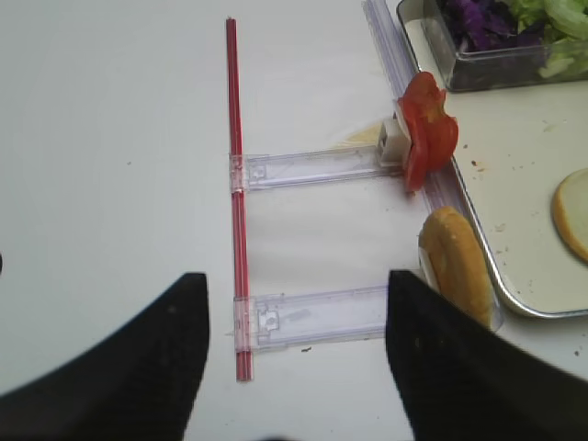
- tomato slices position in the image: (428,139)
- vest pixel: Vest not found.
